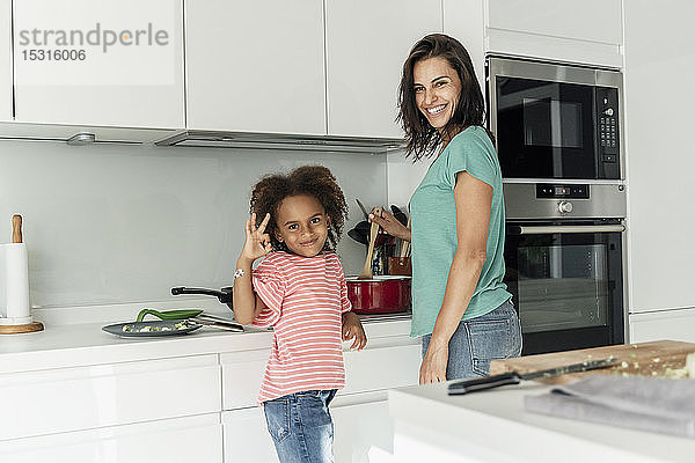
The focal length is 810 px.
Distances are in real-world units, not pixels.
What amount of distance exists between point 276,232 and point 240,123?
1.39ft

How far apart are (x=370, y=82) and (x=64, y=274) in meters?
1.09

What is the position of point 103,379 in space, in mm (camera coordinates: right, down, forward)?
(-575, 348, 1900)

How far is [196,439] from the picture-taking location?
201cm

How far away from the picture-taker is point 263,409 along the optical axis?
207 centimetres

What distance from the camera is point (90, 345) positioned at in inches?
75.6

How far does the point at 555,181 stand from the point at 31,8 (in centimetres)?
158

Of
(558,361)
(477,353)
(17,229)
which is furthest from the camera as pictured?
(17,229)

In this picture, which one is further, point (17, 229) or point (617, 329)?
point (617, 329)

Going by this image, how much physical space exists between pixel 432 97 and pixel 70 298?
1.25 meters

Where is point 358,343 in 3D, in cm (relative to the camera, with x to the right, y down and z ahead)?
(3, 29, 211)

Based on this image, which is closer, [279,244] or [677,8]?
[279,244]

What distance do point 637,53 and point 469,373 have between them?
145cm

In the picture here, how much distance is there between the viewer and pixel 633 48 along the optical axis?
8.86 feet

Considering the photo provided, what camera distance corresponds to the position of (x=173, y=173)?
2.55m

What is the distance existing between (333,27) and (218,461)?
1.29 meters

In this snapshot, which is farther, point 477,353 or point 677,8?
point 677,8

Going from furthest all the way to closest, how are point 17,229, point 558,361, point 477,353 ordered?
1. point 17,229
2. point 477,353
3. point 558,361

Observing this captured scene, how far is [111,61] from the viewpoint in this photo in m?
2.15

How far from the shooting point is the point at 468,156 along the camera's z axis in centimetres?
183

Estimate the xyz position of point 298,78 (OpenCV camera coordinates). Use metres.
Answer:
(-0.14, -0.45, 2.37)

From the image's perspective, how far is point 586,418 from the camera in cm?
82

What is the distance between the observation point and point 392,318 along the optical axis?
231 cm
